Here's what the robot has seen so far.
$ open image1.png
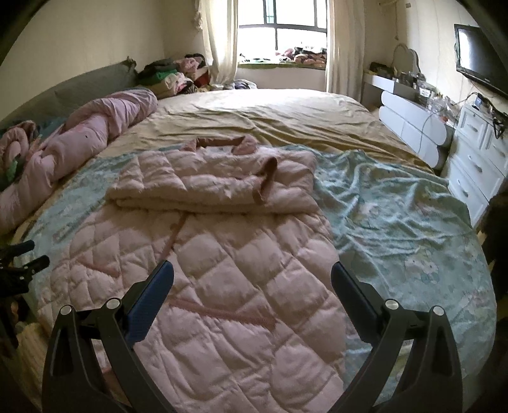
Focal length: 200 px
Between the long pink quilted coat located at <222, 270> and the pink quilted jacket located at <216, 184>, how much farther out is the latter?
Around 0.092 m
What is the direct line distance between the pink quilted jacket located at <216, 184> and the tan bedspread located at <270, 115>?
Around 0.642 m
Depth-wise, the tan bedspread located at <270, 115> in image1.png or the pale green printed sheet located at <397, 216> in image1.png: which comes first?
The pale green printed sheet
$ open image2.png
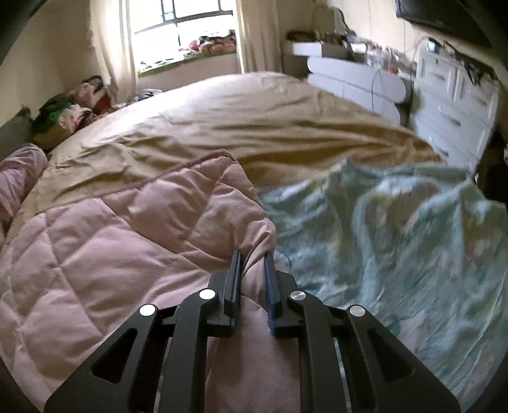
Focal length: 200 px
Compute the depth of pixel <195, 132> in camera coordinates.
Around 0.408 m
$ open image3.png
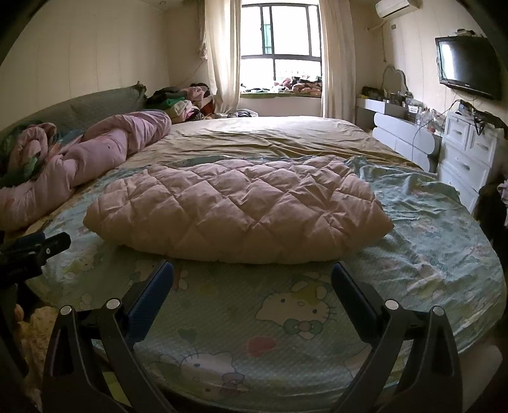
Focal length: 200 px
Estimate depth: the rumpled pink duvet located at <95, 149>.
Around 0.709 m
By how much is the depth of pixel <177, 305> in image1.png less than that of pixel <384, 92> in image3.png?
1.670 m
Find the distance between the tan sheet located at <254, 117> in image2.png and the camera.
Around 0.429 m
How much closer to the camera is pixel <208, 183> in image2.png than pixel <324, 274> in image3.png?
0.133 m
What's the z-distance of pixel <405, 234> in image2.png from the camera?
Around 0.171 m
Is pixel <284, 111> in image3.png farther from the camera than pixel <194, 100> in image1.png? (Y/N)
Y
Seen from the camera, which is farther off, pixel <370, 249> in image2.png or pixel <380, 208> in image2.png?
Pixel <380, 208> in image2.png
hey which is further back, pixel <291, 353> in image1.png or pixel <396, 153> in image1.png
Pixel <396, 153> in image1.png
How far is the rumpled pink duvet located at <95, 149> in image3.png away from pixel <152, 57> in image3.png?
Around 2.360 m
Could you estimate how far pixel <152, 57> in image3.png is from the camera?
Around 1.904 m
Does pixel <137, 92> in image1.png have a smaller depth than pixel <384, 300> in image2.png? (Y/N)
N
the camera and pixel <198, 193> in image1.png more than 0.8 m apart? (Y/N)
N
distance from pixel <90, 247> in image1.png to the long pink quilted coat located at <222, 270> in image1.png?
Around 0.292 m
